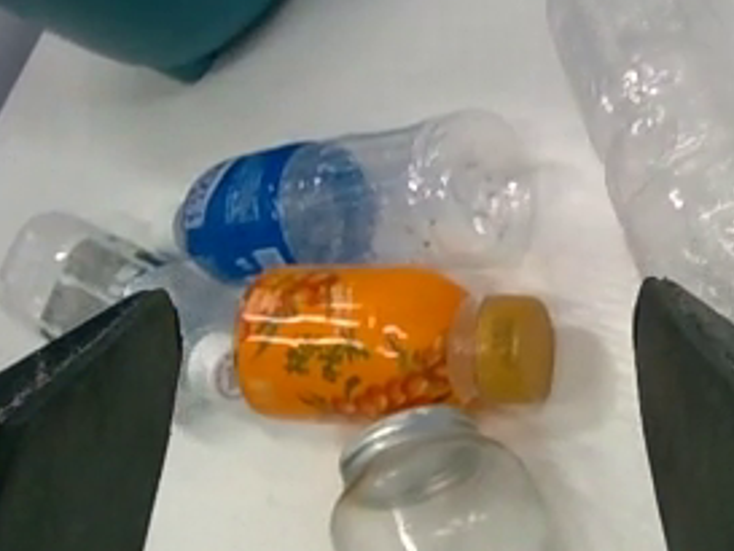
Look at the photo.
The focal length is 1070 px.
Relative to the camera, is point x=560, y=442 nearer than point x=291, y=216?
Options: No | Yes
Yes

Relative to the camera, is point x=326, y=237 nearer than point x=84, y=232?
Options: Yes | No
Yes

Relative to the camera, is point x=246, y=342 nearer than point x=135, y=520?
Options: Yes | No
No

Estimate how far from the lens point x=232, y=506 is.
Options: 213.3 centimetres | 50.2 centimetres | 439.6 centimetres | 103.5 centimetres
50.2 centimetres

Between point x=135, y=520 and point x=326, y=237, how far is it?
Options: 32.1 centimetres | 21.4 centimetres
32.1 centimetres

